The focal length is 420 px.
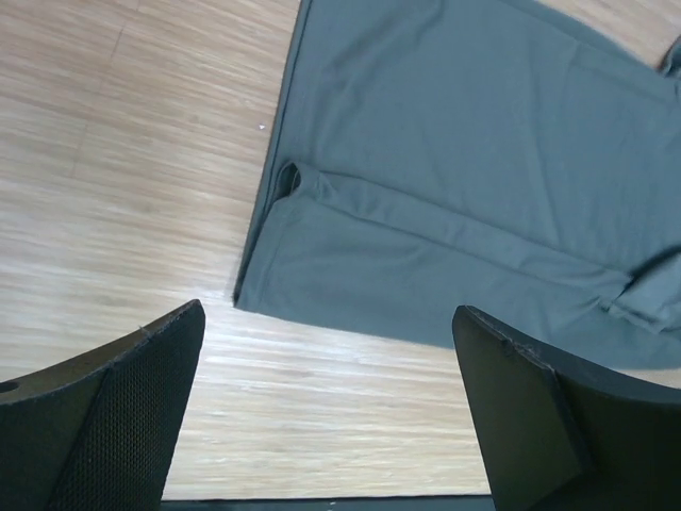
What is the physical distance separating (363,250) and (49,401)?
11.40 inches

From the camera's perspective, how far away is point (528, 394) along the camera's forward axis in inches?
3.67

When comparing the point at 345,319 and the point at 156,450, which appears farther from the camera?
the point at 345,319

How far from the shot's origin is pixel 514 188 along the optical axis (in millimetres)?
386

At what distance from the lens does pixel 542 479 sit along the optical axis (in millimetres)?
87

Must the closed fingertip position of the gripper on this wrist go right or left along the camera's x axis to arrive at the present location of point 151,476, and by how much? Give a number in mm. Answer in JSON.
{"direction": "left", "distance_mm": 44}

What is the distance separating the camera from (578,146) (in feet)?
1.32

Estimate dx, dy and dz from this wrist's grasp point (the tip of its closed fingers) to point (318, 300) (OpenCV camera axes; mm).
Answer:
(-15, 16, 190)

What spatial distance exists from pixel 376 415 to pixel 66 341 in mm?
255

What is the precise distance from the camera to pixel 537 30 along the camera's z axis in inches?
14.54

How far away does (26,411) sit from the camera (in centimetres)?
6.1

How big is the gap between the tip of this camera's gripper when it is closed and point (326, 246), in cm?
18.8

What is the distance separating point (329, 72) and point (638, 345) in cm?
46.0

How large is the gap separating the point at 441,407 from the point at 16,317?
0.35m

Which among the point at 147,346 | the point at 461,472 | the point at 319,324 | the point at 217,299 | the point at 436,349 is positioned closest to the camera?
the point at 147,346

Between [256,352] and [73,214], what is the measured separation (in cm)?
16.2

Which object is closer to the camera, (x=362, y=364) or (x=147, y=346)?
(x=147, y=346)

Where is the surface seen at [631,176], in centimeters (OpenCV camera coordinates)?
(30.5, -8.6, 43.4)

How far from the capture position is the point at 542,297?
41.7cm

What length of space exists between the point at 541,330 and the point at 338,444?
23.2 cm

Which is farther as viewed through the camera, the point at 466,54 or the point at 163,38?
the point at 466,54

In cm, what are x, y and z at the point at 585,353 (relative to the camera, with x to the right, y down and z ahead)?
(26.8, 10.6, 45.5)

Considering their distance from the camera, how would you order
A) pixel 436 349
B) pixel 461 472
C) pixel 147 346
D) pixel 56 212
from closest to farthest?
1. pixel 147 346
2. pixel 56 212
3. pixel 436 349
4. pixel 461 472

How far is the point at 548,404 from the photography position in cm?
8.4

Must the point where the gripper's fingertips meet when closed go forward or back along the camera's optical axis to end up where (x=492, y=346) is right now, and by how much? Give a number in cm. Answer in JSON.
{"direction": "back", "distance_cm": 3.6}

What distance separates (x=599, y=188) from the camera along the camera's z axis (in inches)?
16.61

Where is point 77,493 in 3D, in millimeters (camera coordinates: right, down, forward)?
(-48, 42, 74)
